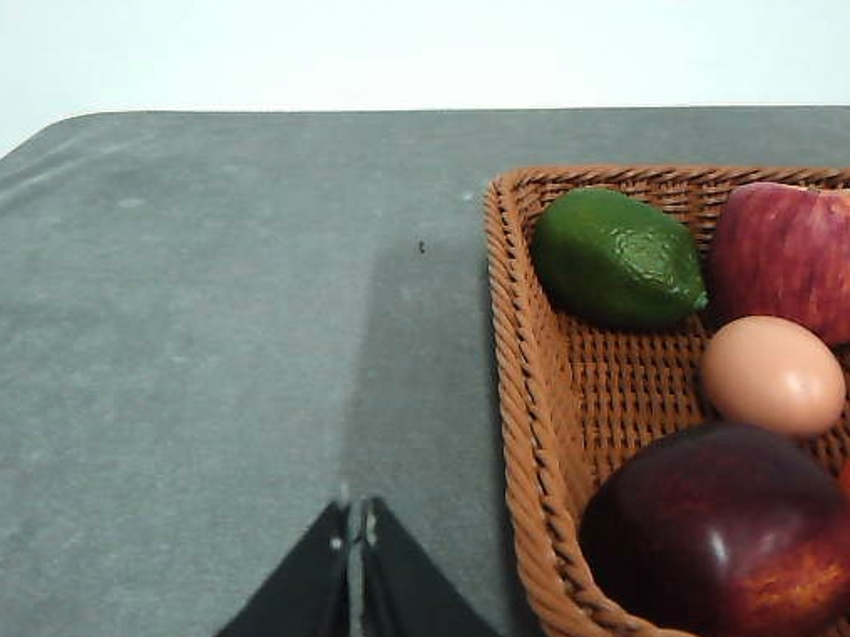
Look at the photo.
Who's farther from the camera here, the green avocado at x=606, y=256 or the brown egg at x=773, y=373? green avocado
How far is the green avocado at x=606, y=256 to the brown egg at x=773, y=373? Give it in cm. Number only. 9.2
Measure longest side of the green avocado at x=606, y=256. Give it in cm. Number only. 8.2
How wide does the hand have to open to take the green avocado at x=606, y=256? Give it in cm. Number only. 5.8
